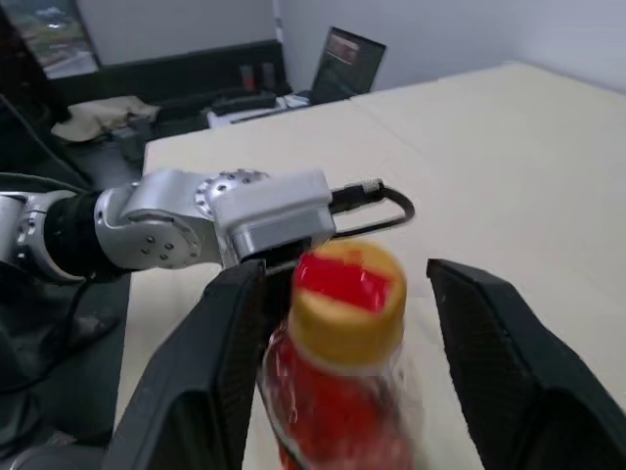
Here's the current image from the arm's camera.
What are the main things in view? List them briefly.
Robot arm, gripper fingers, bottle, table, laptop, cable, cloth
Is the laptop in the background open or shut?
Open
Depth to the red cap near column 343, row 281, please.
9.3 cm
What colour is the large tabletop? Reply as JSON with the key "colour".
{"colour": "cream"}
